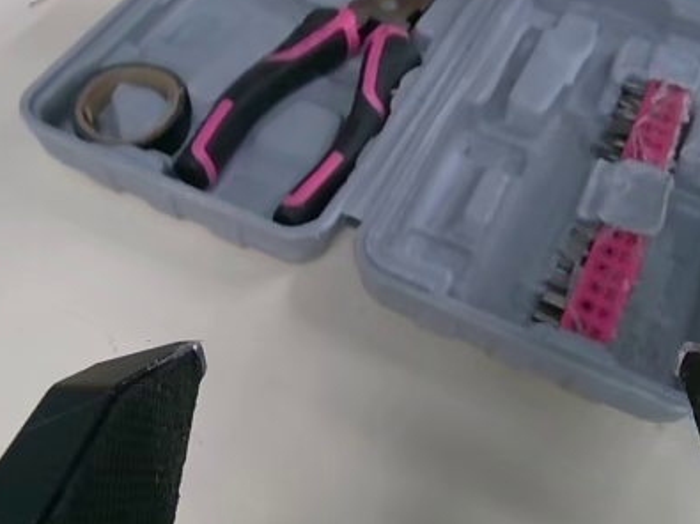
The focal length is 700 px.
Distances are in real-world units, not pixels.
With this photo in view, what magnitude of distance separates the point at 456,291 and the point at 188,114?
118mm

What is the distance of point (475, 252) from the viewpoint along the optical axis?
233 millimetres

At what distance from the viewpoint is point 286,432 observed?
20.2 centimetres

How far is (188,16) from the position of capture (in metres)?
0.29

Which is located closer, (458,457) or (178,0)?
(458,457)

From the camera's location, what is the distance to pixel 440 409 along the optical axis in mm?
207

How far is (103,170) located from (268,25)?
0.305 feet

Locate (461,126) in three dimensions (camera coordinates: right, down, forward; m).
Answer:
(0.041, -0.049, 0.256)

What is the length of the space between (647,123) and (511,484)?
147 millimetres

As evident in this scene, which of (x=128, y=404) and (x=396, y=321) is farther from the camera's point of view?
(x=396, y=321)

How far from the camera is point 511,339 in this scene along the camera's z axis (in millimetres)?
205

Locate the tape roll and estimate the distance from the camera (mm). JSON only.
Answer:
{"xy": [130, 110], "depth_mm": 261}

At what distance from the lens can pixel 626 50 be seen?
283 millimetres

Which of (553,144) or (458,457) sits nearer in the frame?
(458,457)

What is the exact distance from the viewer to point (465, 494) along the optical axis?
0.633 ft

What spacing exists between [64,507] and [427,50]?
0.25 m

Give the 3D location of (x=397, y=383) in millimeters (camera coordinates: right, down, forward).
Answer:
(15, 37, 211)

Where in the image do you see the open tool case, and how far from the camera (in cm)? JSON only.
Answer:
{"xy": [486, 190], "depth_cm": 24.7}

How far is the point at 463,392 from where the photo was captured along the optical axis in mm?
210
